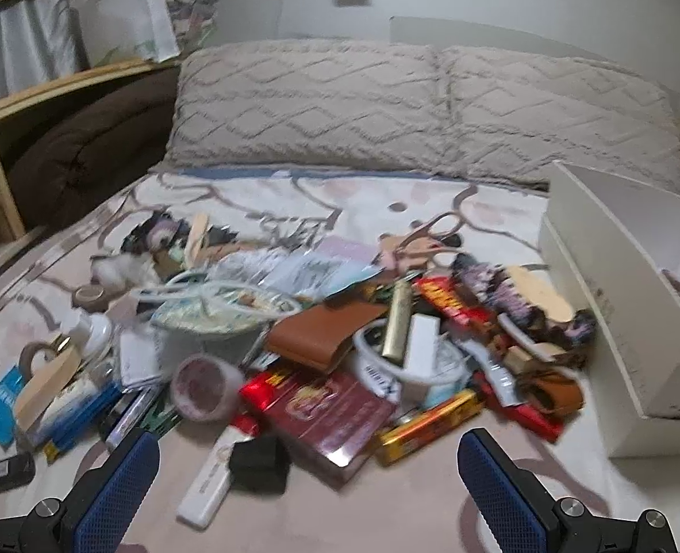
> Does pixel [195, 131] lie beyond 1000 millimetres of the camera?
no
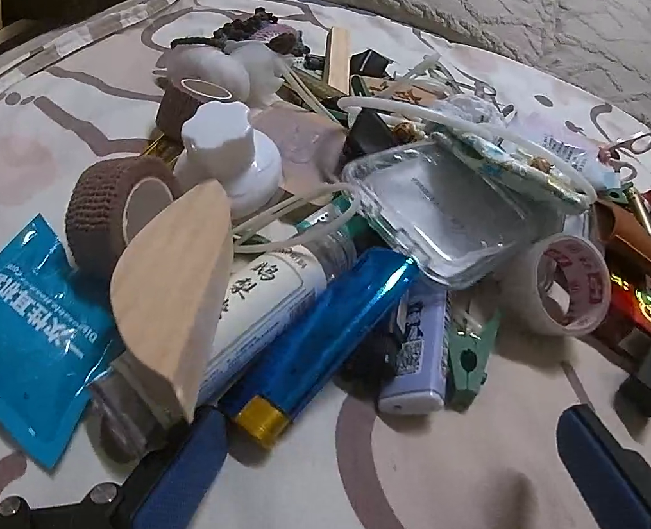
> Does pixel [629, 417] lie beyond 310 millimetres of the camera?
no
